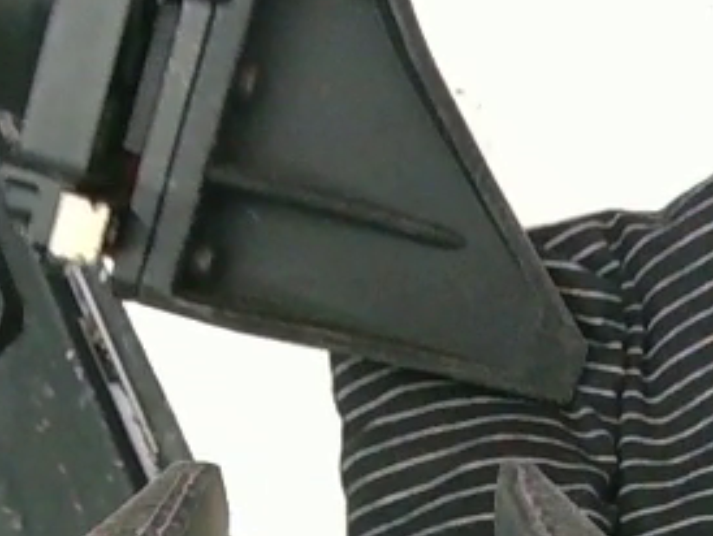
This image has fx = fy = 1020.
pixel x=113, y=407 / pixel x=147, y=24 distance (cm) = 16.9
straight-line distance pixel x=45, y=334 to pixel x=290, y=100 (cm) = 18.9
range to pixel x=290, y=100 (cm) = 17.0
pixel x=628, y=251/pixel x=45, y=334 closer to camera = pixel x=628, y=251
depth reading for pixel x=113, y=407 (cm) = 30.2
closer: pixel x=269, y=519 or pixel x=147, y=24 = pixel x=147, y=24
pixel x=352, y=209 z distance from camera (cm) = 17.3
distance pixel x=269, y=519 to pixel x=628, y=251 (cm) = 10.9
